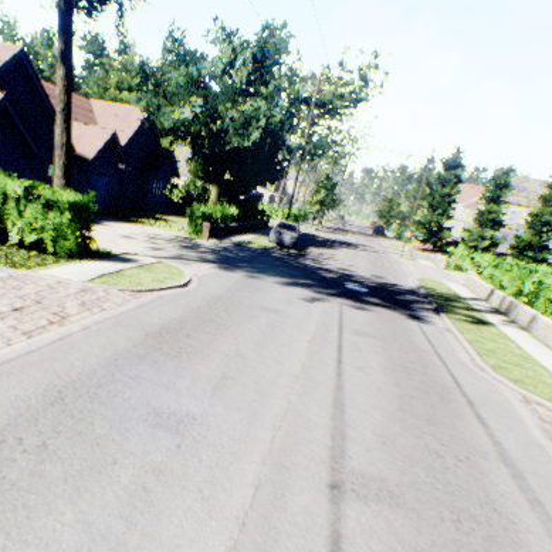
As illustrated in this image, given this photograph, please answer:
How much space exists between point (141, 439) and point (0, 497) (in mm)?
1864

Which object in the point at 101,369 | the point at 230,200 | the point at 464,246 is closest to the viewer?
the point at 101,369

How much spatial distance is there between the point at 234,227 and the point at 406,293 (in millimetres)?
14273

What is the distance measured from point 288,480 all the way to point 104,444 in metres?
2.34

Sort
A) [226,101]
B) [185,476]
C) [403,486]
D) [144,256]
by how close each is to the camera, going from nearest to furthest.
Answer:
[185,476]
[403,486]
[144,256]
[226,101]

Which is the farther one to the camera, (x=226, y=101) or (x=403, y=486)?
(x=226, y=101)

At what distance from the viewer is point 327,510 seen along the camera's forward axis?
5.07m

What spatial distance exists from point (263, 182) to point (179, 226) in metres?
9.45

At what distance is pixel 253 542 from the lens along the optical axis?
167 inches

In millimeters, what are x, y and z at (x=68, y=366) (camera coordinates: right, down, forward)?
(-3427, 1497, 6991)

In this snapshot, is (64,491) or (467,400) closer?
(64,491)

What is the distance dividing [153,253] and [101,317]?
985 cm

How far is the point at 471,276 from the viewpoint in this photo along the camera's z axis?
3073 cm

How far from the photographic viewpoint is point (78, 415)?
5670mm

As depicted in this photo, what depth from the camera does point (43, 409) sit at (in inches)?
220

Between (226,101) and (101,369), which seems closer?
(101,369)

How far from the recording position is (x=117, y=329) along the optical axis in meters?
9.15

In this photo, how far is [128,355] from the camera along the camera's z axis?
802 cm

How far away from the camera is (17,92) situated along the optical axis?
23384 mm

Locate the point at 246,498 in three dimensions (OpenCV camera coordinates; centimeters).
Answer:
(-34, 254, 489)

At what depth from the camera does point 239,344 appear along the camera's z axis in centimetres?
1011

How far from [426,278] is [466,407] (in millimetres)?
22086

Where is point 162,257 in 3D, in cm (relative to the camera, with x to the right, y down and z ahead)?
(-472, -70, 1845)
